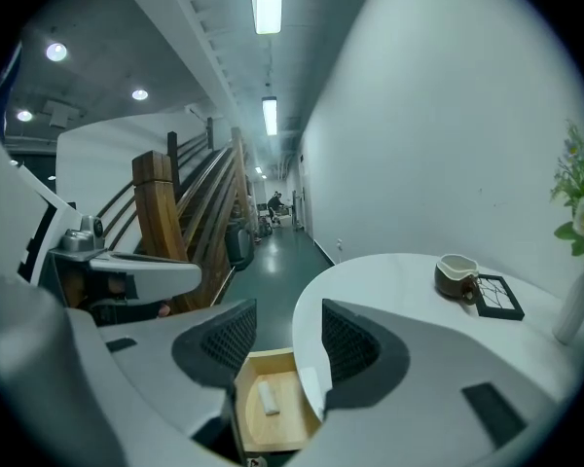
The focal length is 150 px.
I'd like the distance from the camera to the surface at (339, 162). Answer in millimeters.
About 1278 millimeters.

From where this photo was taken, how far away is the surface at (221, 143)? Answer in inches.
About 144.3 inches.

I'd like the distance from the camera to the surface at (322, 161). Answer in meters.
About 1.750 meters.

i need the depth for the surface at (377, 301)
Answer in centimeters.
About 26.3 centimeters.

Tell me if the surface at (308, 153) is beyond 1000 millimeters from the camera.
Yes.

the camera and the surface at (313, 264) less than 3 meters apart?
Yes.

